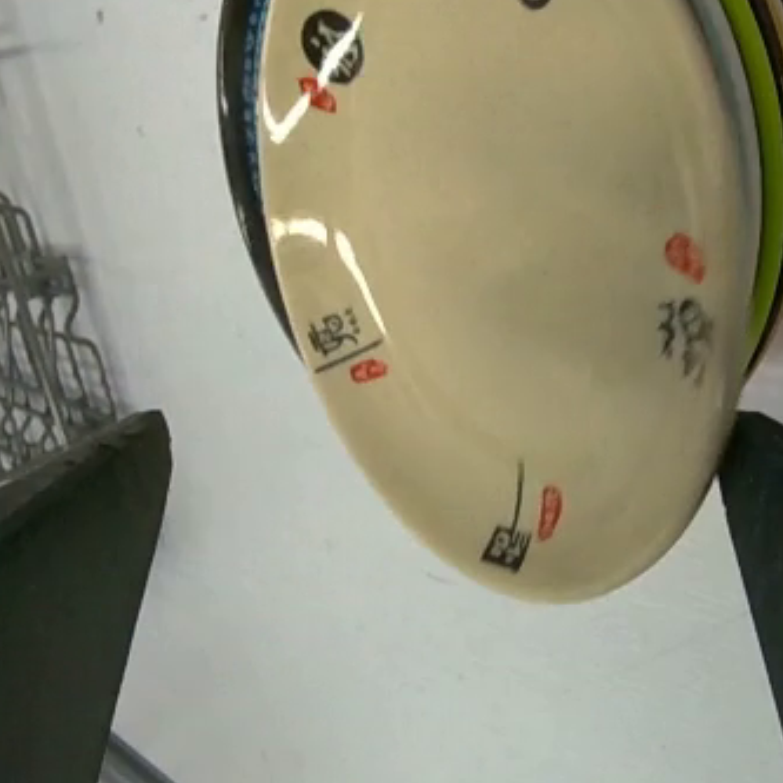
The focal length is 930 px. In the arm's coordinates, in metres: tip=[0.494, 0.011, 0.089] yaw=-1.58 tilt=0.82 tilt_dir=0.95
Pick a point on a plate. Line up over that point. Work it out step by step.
Plate: pixel (516, 236)
Where the gripper would land: (554, 365)
Gap right in the picture ~ -0.010 m
Gap up in the picture ~ 0.022 m
Picture right, in the arm's axes = (cos(yaw), sin(yaw)) = (cos(-1.58), sin(-1.58)) = (-0.009, -1.000)
Picture up, in the arm's axes = (-sin(yaw), cos(yaw)) = (1.000, -0.009)
Move = gap right * picture right + gap up * picture up = -0.010 * (-0.009, -1.000) + 0.022 * (1.000, -0.009) = (0.022, 0.010) m
New position = tip + move = (0.494, 0.011) + (0.022, 0.010) = (0.516, 0.021) m
Length of the move = sqrt(0.022**2 + 0.010**2) = 0.024 m
Already lined up (within 0.02 m)? 0.024 >= 0.02, so no
